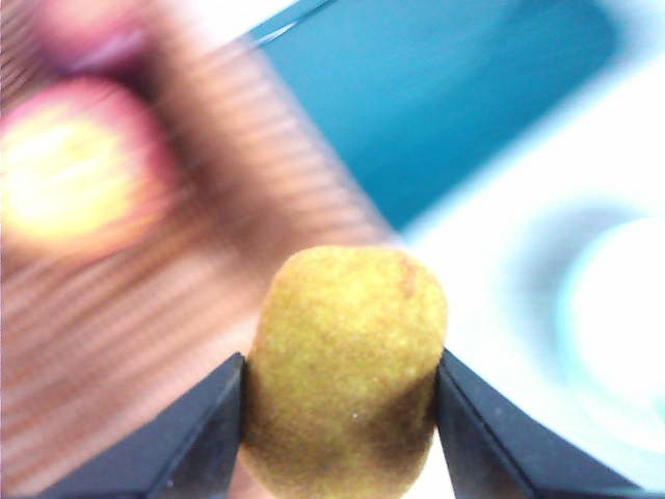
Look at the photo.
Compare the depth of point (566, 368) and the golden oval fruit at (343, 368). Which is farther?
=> point (566, 368)
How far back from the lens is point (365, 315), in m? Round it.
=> 0.10
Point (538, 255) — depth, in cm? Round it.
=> 29
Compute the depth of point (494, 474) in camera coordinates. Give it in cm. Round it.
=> 8
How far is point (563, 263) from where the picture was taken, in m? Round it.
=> 0.29
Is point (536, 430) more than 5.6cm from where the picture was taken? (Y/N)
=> Y.
